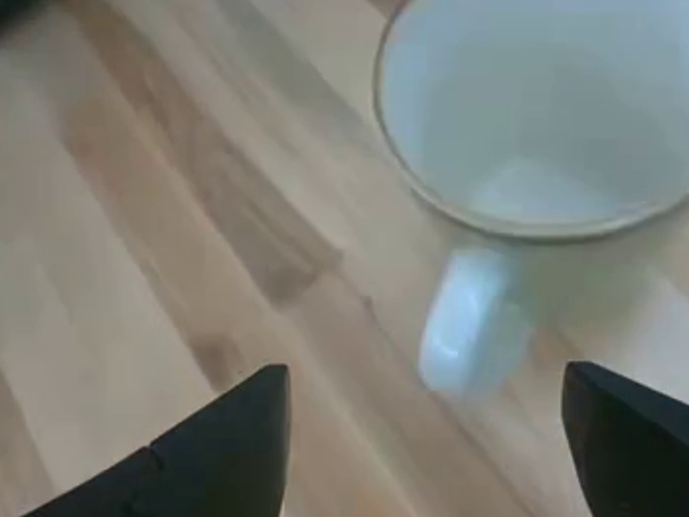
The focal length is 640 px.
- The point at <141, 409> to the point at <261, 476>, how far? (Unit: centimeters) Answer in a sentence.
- They're about 22.9 cm apart.
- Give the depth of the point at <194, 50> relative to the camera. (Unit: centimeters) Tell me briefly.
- 35.9 cm or so.
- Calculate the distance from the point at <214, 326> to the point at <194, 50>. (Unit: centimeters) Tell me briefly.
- Straight line: 16.0 cm.
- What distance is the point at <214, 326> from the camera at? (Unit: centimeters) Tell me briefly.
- Depth: 29.9 cm.
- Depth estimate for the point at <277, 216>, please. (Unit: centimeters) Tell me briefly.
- 30.8 cm or so.
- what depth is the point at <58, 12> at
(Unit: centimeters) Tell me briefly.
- 40.5 cm or so.
